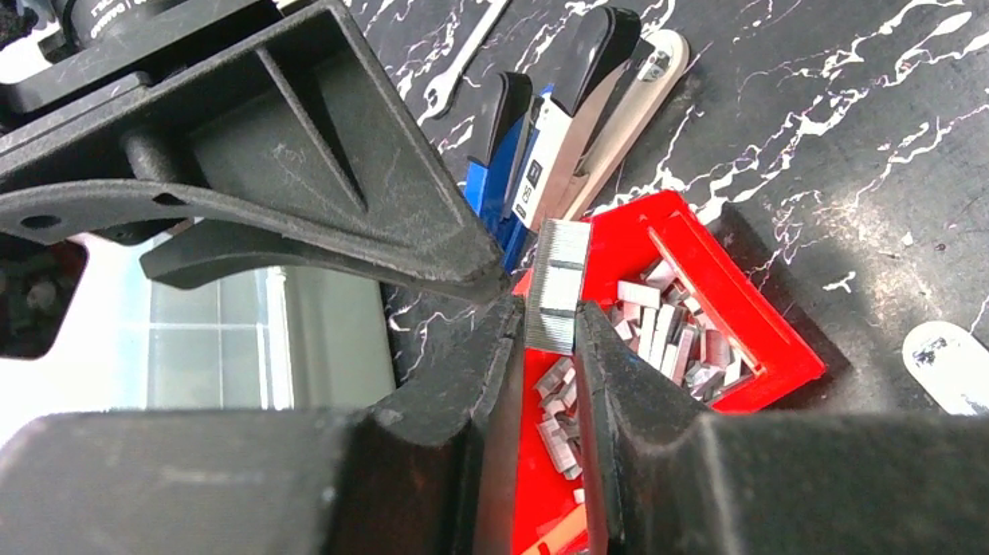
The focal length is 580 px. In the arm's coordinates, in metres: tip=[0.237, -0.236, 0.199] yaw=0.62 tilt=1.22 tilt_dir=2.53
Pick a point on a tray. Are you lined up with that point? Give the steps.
Tray: pixel (770, 346)
Going straight down, the gripper lands at: (777, 331)
Error right in the image ≈ -0.002 m
Error up in the image ≈ -0.007 m
Image right, in the arm's axes = (cos(yaw), sin(yaw)) = (cos(0.62), sin(0.62)) = (0.814, 0.581)
Image up, in the arm's axes = (-sin(yaw), cos(yaw)) = (-0.581, 0.814)
Move = error right * image right + error up * image up = -0.002 * (0.814, 0.581) + (-0.007) * (-0.581, 0.814) = (0.002, -0.007) m
Goal = tip + move = (0.237, -0.236) + (0.002, -0.007) = (0.239, -0.243) m
Distance to move = sqrt(0.002^2 + (-0.007)^2) = 0.007 m
Lined up (within 0.02 m)? 0.007 < 0.02, so yes
